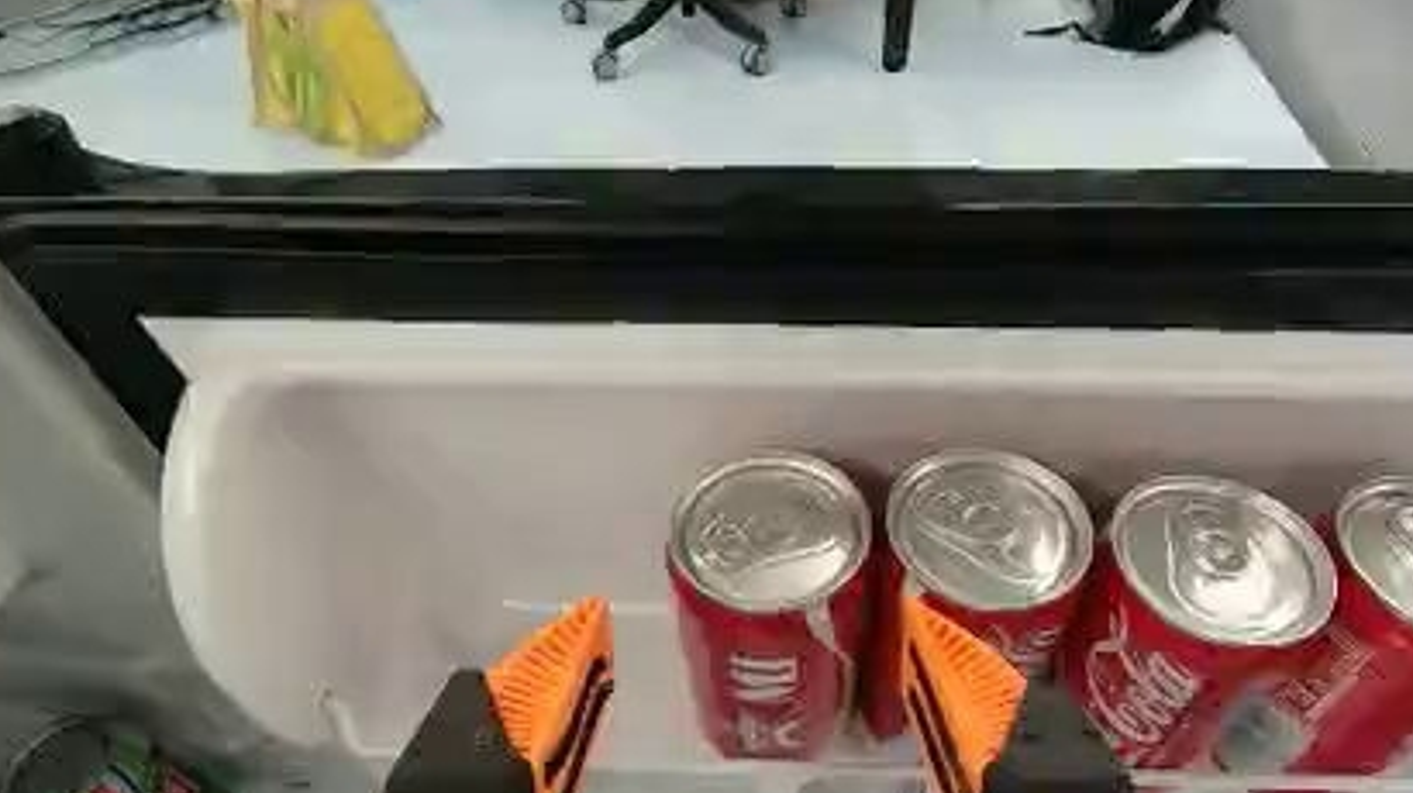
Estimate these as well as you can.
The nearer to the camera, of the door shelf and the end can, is the end can.
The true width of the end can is 49 mm.
